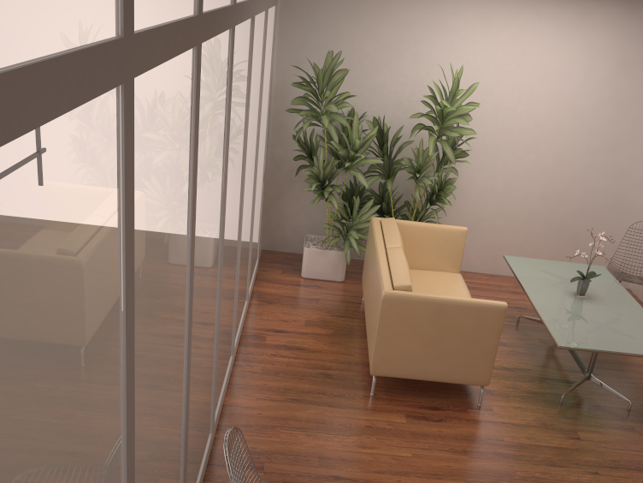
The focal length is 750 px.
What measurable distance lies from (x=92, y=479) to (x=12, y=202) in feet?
2.84

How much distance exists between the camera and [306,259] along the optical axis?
727 centimetres

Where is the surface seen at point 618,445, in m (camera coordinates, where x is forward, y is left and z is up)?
(5.00, -2.03, -1.39)

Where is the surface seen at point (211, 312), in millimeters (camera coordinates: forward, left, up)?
(3919, 572, -367)

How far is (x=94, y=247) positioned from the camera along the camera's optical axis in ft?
5.43

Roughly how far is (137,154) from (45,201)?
0.68 m

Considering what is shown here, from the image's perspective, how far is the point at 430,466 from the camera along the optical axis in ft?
14.9

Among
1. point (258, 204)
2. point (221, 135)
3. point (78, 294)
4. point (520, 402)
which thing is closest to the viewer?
point (78, 294)

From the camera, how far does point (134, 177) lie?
1.98 m

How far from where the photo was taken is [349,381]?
17.9 ft

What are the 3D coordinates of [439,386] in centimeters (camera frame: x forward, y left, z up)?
(554, -88, -108)

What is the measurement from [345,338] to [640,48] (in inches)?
156

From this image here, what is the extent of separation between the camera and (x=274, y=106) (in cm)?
753

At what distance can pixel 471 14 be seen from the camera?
7.24 meters

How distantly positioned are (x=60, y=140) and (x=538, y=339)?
577 centimetres

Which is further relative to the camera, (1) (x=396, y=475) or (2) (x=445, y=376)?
(2) (x=445, y=376)

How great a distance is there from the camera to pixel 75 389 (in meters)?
1.58

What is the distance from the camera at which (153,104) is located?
2141 millimetres

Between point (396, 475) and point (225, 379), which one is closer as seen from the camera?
point (396, 475)

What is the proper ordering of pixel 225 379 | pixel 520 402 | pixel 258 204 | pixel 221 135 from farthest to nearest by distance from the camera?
pixel 258 204, pixel 520 402, pixel 225 379, pixel 221 135

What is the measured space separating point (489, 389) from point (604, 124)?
10.9ft

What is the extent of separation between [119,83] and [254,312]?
15.8ft
